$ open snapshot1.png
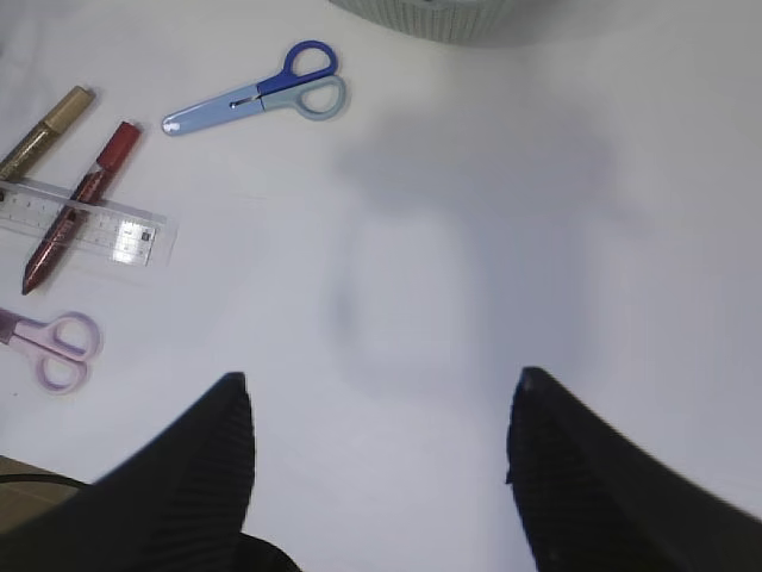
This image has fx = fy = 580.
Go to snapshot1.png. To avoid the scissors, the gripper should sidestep right.
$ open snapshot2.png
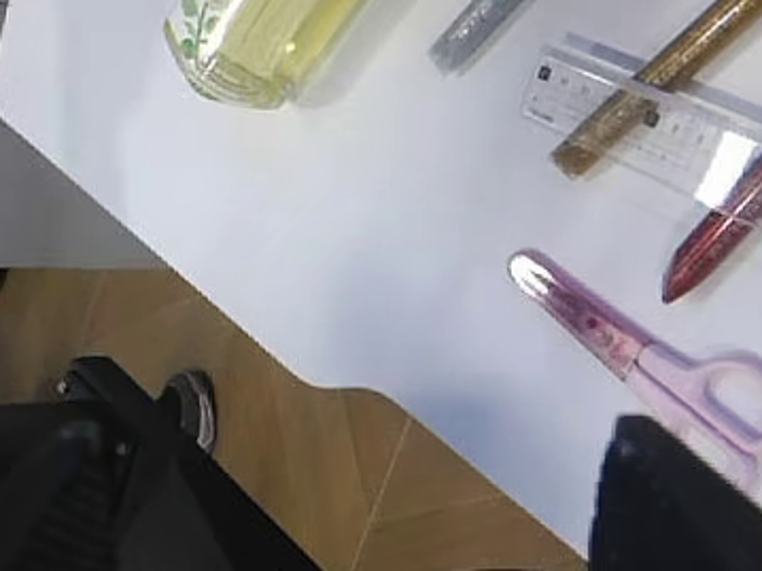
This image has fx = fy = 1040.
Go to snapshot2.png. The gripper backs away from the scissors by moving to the left.
